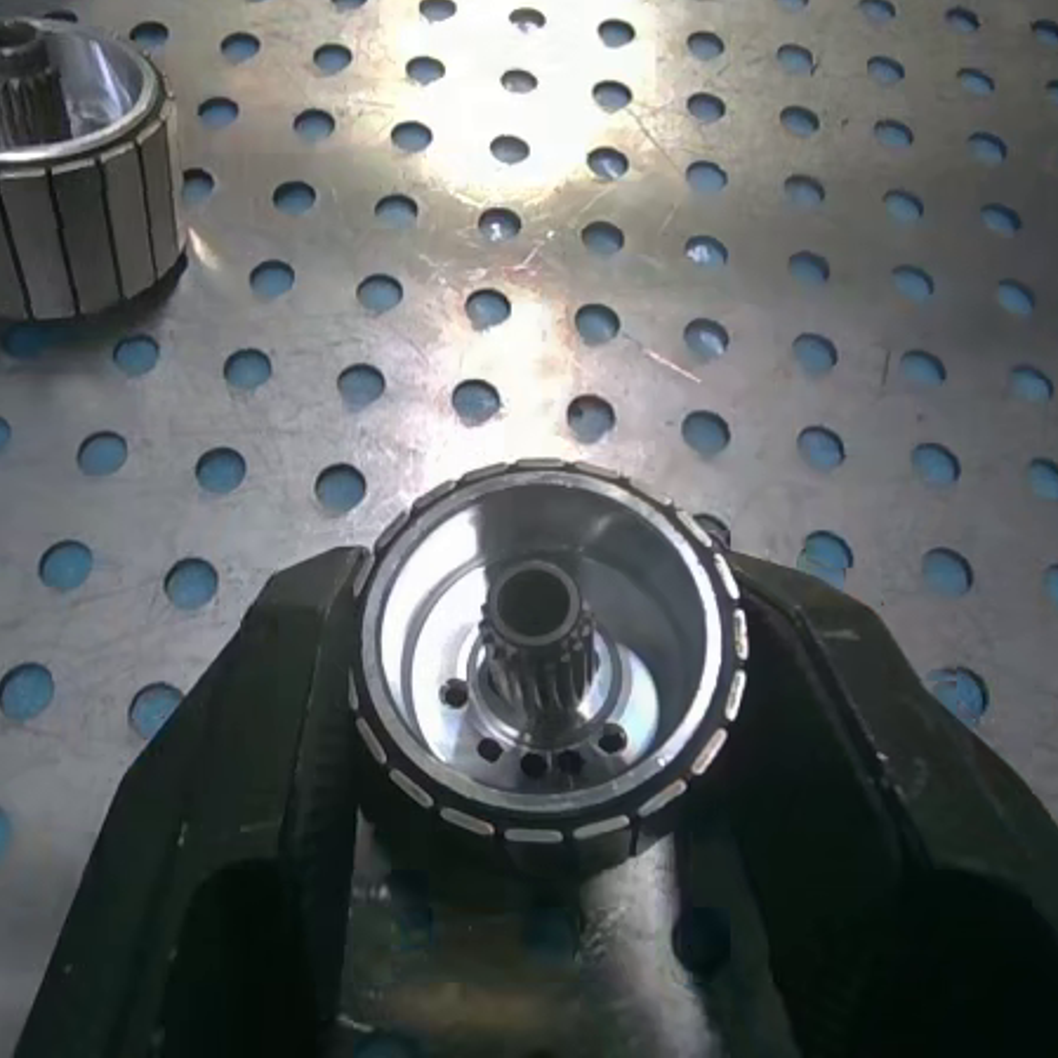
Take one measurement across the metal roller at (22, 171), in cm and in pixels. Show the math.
Physical span ~ 3.6 cm
Opposite edges: (1, 19), (44, 320)
Span in the image = sqrt((44 - 1)**2 + (320 - 19)**2) = 304 px
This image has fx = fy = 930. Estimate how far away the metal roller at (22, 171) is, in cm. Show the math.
Depth = focal length * physical span / span in the image = 930 * 3.6 / 304 = 11.0 cm
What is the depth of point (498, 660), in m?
0.087
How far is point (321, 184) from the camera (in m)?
0.137
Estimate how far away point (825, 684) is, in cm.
7.7
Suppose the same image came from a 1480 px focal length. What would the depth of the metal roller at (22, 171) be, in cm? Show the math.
Depth = focal length * physical span / span in the image = 1480 * 3.6 / 304 = 17.5 cm
